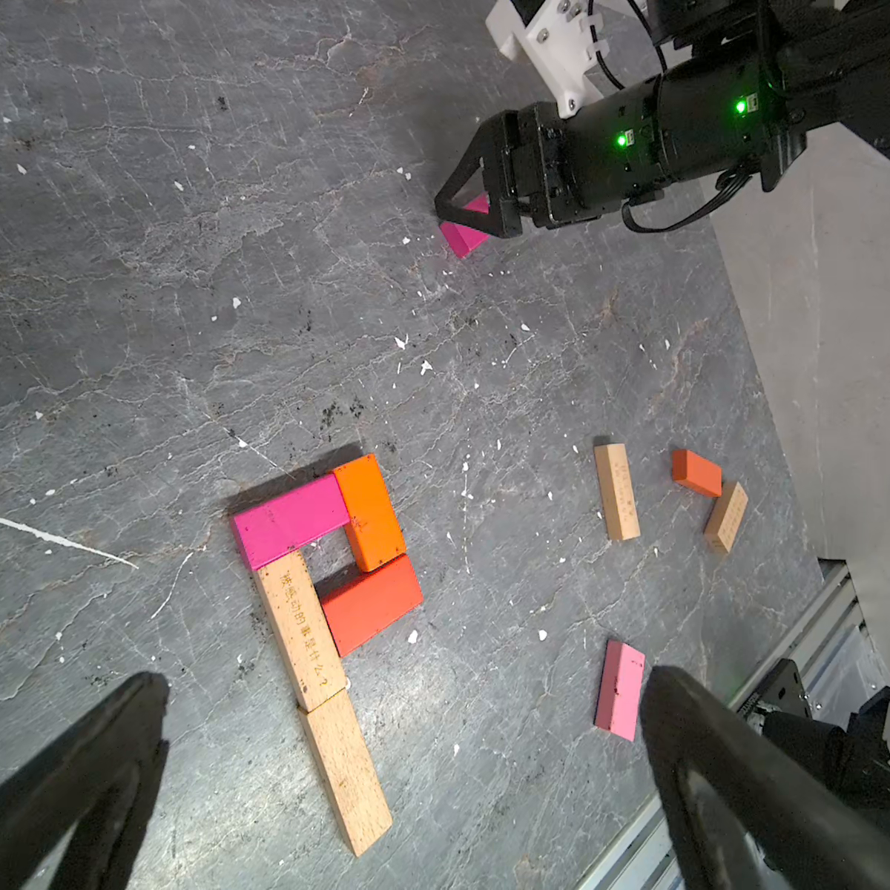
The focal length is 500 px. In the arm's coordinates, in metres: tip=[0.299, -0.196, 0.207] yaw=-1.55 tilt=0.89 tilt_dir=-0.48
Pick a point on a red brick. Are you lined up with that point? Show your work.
Red brick: pixel (373, 606)
Spot straight below the gripper: (215, 627)
Offset right in the image ≈ 0.084 m
Offset up in the image ≈ 0.008 m
Image right, in the arm's axes = (cos(yaw), sin(yaw)) = (cos(-1.55), sin(-1.55)) = (0.021, -1.000)
Image up, in the arm's axes = (-sin(yaw), cos(yaw)) = (1.000, 0.021)
Move = offset right × image right + offset up × image up = 0.084 × (0.021, -1.000) + 0.008 × (1.000, 0.021) = (0.010, -0.084) m
Goal = tip + move = (0.299, -0.196) + (0.010, -0.084) = (0.309, -0.280) m
Distance to move = √(0.010² + (-0.084)²) = 0.085 m
Lined up (within 0.02 m)? 0.085 ≥ 0.02, so no
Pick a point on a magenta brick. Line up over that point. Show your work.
Magenta brick: pixel (289, 525)
Spot straight below the gripper: (215, 627)
Offset right in the image ≈ 0.031 m
Offset up in the image ≈ 0.048 m
Image right, in the arm's axes = (cos(yaw), sin(yaw)) = (cos(-1.55), sin(-1.55)) = (0.021, -1.000)
Image up, in the arm's axes = (-sin(yaw), cos(yaw)) = (1.000, 0.021)
Move = offset right × image right + offset up × image up = 0.031 × (0.021, -1.000) + 0.048 × (1.000, 0.021) = (0.049, -0.030) m
Goal = tip + move = (0.299, -0.196) + (0.049, -0.030) = (0.348, -0.226) m
Distance to move = √(0.049² + (-0.030)²) = 0.057 m
Already lined up (within 0.02 m)? 0.057 ≥ 0.02, so no
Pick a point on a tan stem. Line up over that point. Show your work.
Tan stem: pixel (301, 632)
Spot straight below the gripper: (215, 627)
Offset right in the image ≈ 0.042 m
Offset up in the image ≈ -0.003 m
Image right, in the arm's axes = (cos(yaw), sin(yaw)) = (cos(-1.55), sin(-1.55)) = (0.021, -1.000)
Image up, in the arm's axes = (-sin(yaw), cos(yaw)) = (1.000, 0.021)
Move = offset right × image right + offset up × image up = 0.042 × (0.021, -1.000) + (-0.003) × (1.000, 0.021) = (-0.002, -0.042) m
Goal = tip + move = (0.299, -0.196) + (-0.002, -0.042) = (0.297, -0.238) m
Distance to move = √((-0.002)² + (-0.042)²) = 0.042 m
Already lined up (within 0.02 m)? 0.042 ≥ 0.02, so no
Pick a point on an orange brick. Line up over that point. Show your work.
Orange brick: pixel (370, 514)
Spot straight below the gripper: (215, 627)
Offset right in the image ≈ 0.079 m
Offset up in the image ≈ 0.057 m
Image right, in the arm's axes = (cos(yaw), sin(yaw)) = (cos(-1.55), sin(-1.55)) = (0.021, -1.000)
Image up, in the arm's axes = (-sin(yaw), cos(yaw)) = (1.000, 0.021)
Move = offset right × image right + offset up × image up = 0.079 × (0.021, -1.000) + 0.057 × (1.000, 0.021) = (0.059, -0.078) m
Goal = tip + move = (0.299, -0.196) + (0.059, -0.078) = (0.358, -0.274) m
Distance to move = √(0.059² + (-0.078)²) = 0.098 m
Already lined up (within 0.02 m)? 0.098 ≥ 0.02, so no
